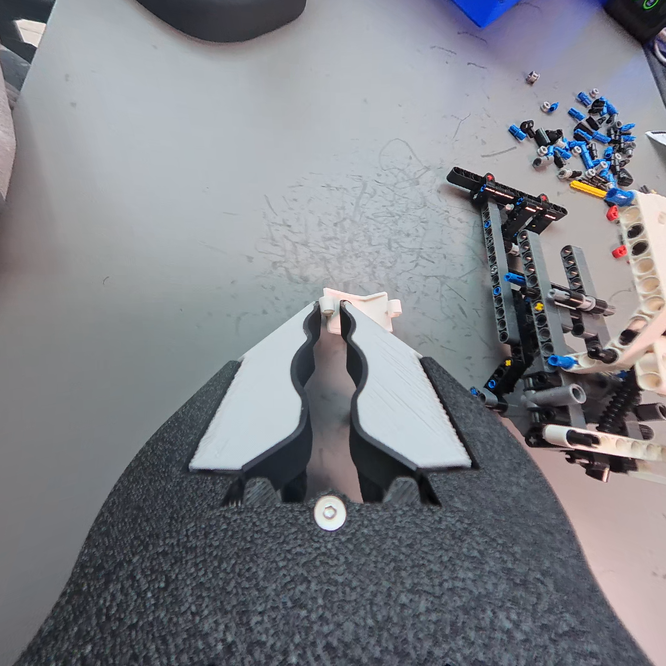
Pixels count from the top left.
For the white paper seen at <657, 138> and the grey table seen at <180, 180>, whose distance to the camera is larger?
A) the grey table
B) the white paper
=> B)
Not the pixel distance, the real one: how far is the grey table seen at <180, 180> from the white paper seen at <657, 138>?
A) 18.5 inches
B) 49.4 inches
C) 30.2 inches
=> A)
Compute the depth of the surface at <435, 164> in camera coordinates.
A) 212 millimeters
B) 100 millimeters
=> A)
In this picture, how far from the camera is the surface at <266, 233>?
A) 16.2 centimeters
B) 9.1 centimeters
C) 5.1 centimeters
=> A)
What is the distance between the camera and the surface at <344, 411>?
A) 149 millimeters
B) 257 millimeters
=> A)
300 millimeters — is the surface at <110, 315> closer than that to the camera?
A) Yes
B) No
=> A)
